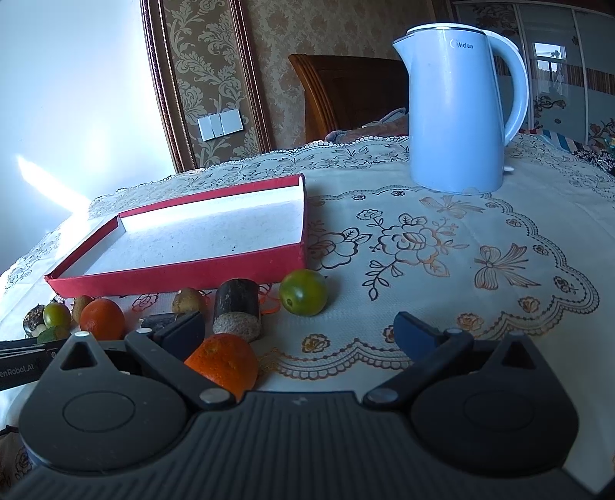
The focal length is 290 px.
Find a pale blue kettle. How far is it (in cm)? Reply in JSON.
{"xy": [457, 132], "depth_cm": 31.5}
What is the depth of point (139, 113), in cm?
84.5
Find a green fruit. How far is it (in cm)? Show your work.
Pixel: (302, 292)
Edges: (278, 292), (326, 292)
Size in pixels = 326 - 278 = 48 px
True size ≈ 3.4 cm
Depth = focal length * true size / size in pixels = 290 * 3.4 / 48 = 20.5 cm
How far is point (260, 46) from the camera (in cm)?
106.2
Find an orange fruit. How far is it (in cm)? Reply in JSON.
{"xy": [101, 318], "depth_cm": 19.2}
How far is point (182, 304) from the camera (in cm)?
20.6
